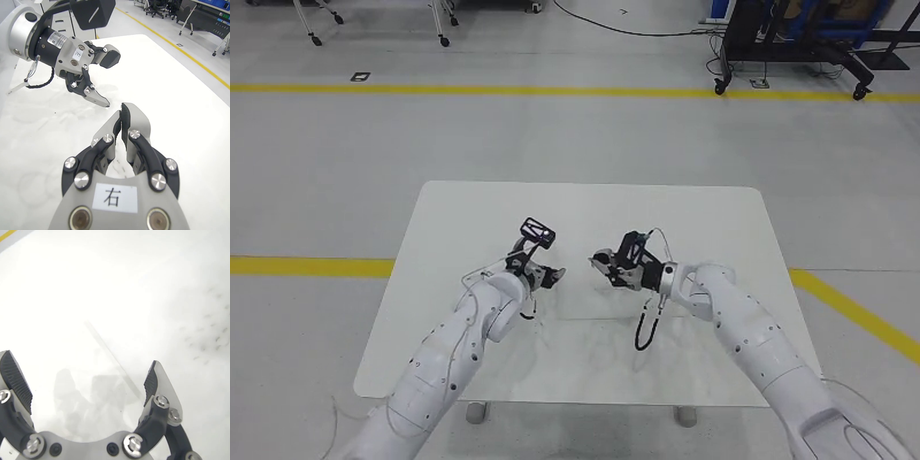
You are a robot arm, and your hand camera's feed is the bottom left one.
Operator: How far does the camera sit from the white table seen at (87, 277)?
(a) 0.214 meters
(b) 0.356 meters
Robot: (a)
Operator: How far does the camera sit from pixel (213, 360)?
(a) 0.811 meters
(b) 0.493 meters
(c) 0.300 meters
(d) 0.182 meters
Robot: (d)
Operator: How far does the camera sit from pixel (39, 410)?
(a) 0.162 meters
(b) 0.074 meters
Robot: (a)
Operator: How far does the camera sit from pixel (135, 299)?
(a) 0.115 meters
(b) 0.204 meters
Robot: (b)
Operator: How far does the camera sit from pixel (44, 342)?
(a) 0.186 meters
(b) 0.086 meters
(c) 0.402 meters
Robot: (a)
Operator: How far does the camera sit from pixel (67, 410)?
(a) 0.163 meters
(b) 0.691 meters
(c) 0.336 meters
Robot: (a)
